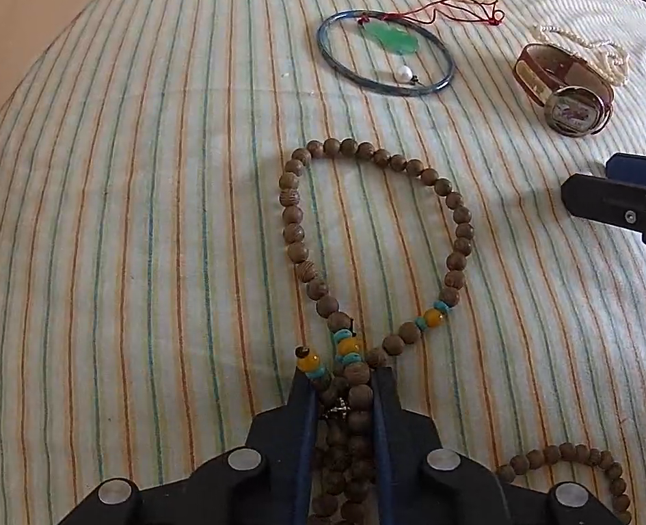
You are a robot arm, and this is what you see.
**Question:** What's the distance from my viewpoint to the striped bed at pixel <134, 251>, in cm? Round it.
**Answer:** ~13cm

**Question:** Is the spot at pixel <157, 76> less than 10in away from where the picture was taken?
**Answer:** yes

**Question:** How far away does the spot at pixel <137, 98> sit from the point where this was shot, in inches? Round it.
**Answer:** ~6in

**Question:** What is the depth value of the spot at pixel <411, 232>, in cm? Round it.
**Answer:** ~15cm

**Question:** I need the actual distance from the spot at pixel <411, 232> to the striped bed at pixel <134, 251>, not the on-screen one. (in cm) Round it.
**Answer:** ~10cm

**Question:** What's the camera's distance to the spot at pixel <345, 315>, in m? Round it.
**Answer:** ~0.13m

